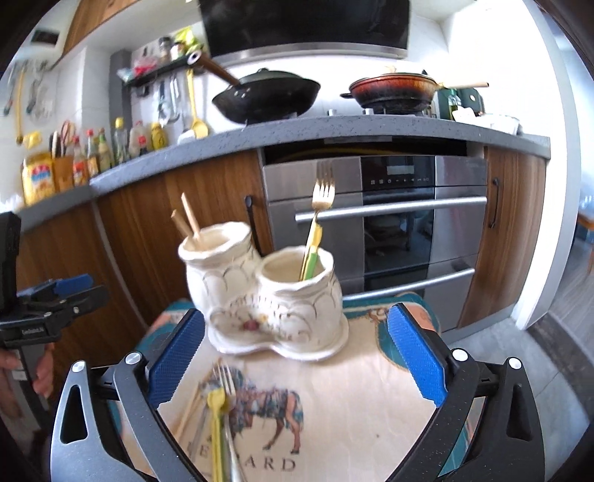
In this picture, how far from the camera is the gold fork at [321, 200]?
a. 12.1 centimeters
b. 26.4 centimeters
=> b
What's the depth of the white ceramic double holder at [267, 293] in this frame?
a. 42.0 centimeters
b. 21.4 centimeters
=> b
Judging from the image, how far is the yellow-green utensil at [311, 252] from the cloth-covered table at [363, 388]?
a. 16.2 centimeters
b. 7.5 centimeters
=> a
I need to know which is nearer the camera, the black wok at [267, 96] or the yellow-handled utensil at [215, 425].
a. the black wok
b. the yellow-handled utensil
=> b
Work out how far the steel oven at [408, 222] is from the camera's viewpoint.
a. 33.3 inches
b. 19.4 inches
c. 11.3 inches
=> b
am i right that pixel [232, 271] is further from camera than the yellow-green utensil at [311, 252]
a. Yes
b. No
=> b
